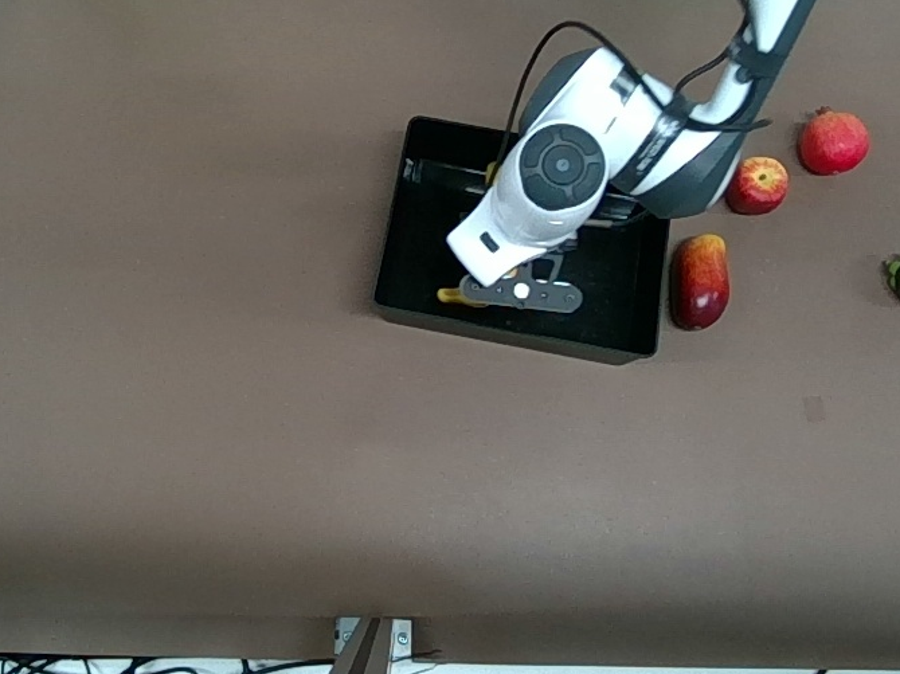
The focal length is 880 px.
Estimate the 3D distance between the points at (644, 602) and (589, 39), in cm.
71.7
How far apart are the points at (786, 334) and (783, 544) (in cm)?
24.6
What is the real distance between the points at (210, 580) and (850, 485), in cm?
74.6
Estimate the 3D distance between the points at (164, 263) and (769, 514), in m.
0.781
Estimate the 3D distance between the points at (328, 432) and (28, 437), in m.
0.354
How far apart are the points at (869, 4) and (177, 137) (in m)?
0.971
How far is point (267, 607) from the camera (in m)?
0.971
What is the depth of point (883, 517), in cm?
100.4
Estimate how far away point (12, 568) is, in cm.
98.8
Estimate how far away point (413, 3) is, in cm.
121.9
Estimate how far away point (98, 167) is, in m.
1.147
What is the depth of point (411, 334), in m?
1.076
